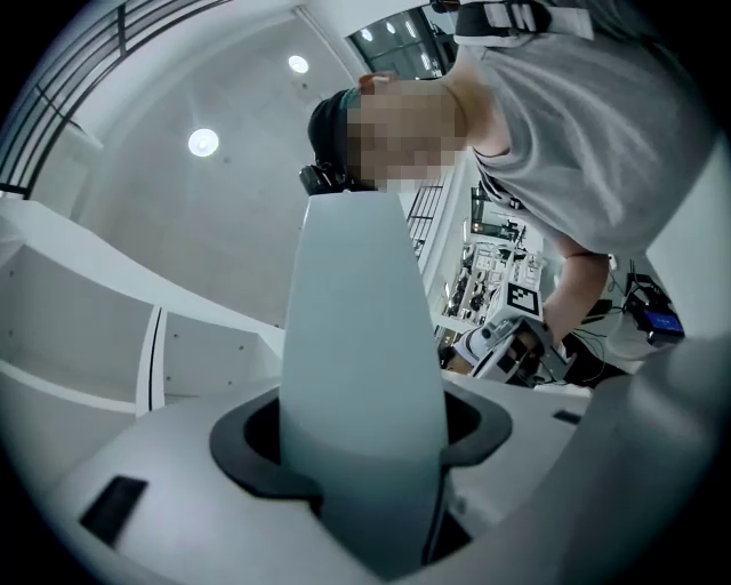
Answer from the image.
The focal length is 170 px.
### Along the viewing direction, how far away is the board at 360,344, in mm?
80 millimetres

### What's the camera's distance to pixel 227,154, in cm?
225.4 centimetres

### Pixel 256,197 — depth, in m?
3.064 metres

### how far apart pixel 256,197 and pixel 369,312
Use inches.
168.5 inches

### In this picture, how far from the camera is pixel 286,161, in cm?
316.8 centimetres

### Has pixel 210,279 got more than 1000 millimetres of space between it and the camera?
yep

